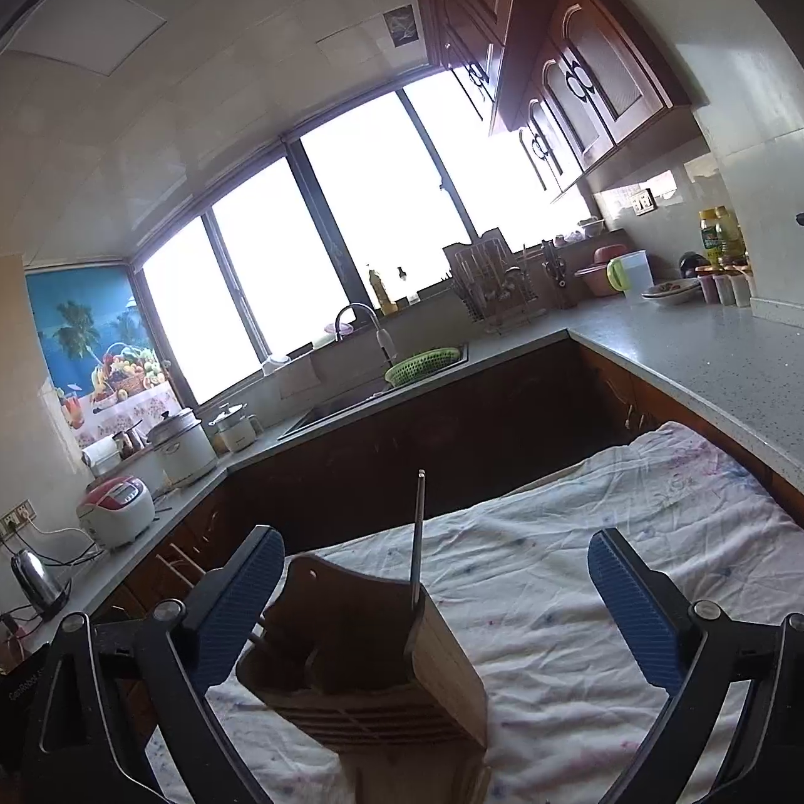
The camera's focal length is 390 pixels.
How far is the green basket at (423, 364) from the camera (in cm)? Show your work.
Real size ≈ 28.7 cm
Opposite edges: (387, 380), (458, 348)
Apparent size = √((458 − 387)² + (380 − 348)²) = 78 px
Depth = focal length × real size / apparent size = 390 × 28.7 / 78 = 143.5 cm
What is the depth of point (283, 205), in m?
1.757
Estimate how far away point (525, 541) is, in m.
0.429
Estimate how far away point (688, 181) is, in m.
0.826
